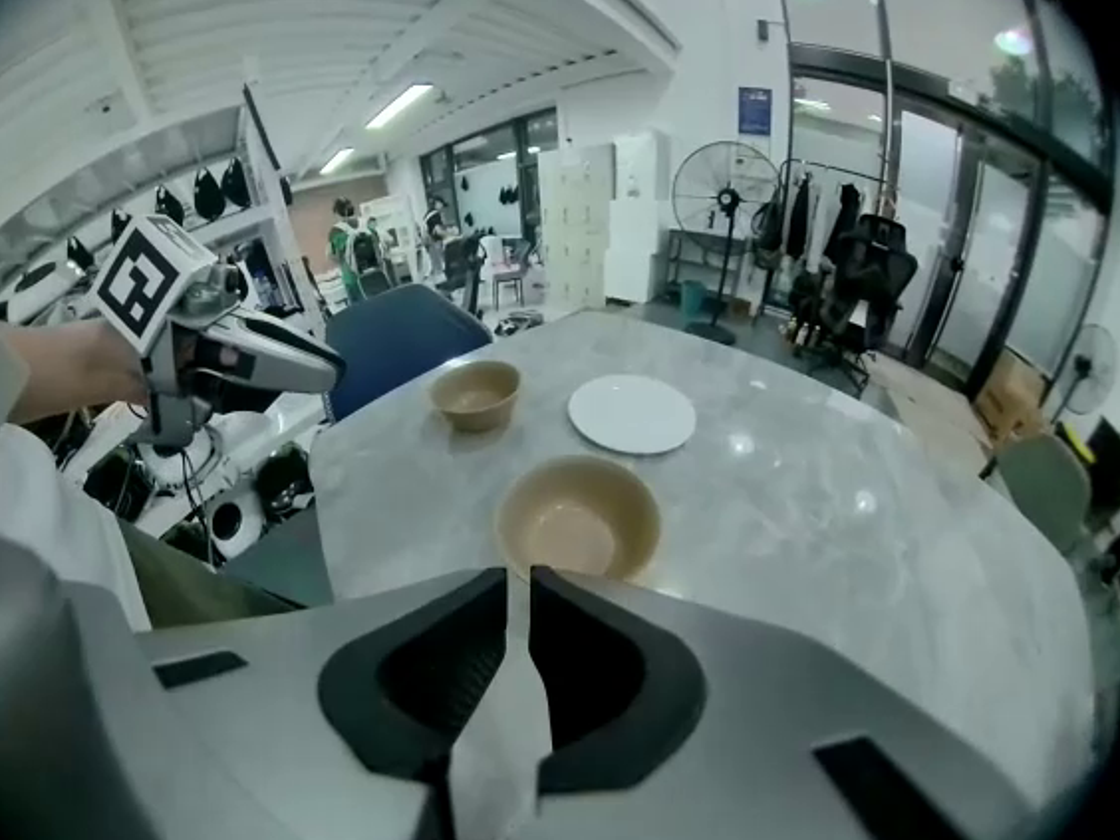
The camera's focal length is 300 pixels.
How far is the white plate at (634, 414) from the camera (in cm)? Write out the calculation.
Actual size ≈ 15.6 cm
Opposite edges: (568, 415), (696, 415)
Size in the image = 696 − 568 = 128 px
Depth = focal length × actual size / size in the image = 300 × 15.6 / 128 = 36.6 cm
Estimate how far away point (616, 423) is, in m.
0.340
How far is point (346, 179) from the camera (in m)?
3.868
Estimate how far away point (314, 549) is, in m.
1.037
